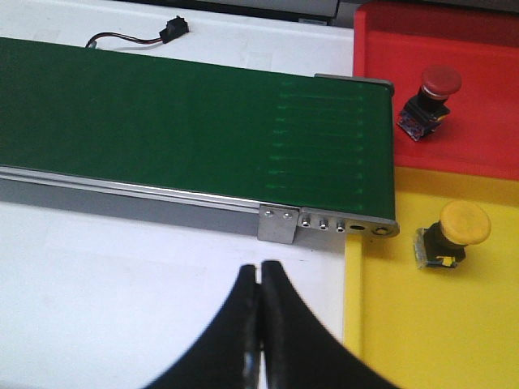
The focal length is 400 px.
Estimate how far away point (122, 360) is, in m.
0.327
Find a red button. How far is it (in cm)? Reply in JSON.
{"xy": [439, 84], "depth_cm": 38.3}
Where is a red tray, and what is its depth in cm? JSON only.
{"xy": [478, 129], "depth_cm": 45.2}
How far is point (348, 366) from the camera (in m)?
0.066
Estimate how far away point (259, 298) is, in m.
0.092
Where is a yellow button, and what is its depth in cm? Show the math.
Position in the image: (461, 226)
Opposite edges: (465, 201), (465, 245)
Size in pixels = 245 - 201 = 44 px
Physical size ~ 3.6 cm
Distance = focal length * physical size / size in pixels = 400 * 3.6 / 44 = 32.7 cm
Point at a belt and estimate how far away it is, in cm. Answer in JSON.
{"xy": [195, 129], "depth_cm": 36.3}
